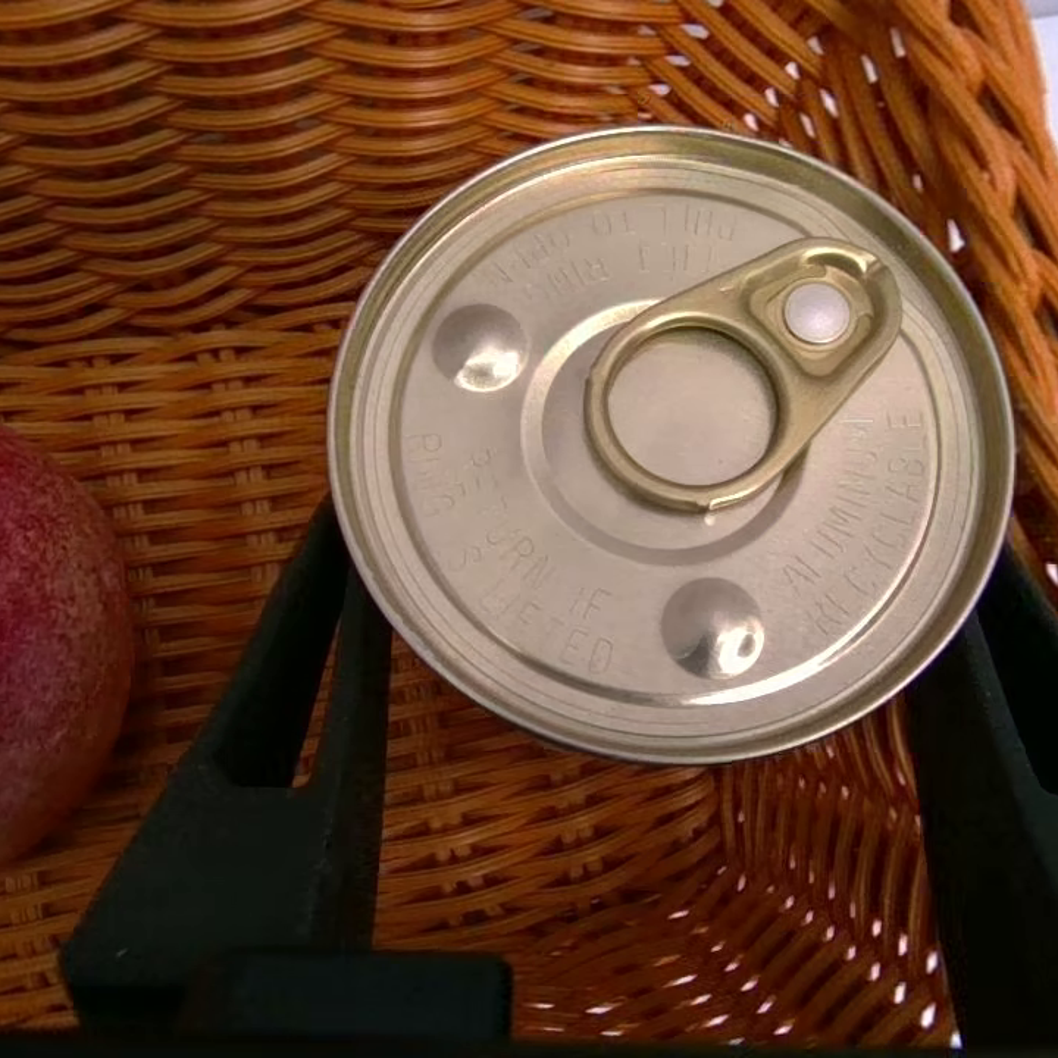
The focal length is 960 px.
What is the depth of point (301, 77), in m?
0.139
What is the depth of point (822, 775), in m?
0.152
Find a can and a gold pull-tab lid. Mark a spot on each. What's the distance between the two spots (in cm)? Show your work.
Can: pixel (670, 420), depth ≈ 9.3 cm
Gold pull-tab lid: pixel (808, 303), depth ≈ 9.5 cm
Difference across the image ≈ 1.8 cm
Depth difference = 9.5 − 9.3 = 0.2 cm
Distance = √(difference across the image² + depth difference²) = √(1.8² + 0.2²) = 1.8 cm
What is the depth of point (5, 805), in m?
0.128
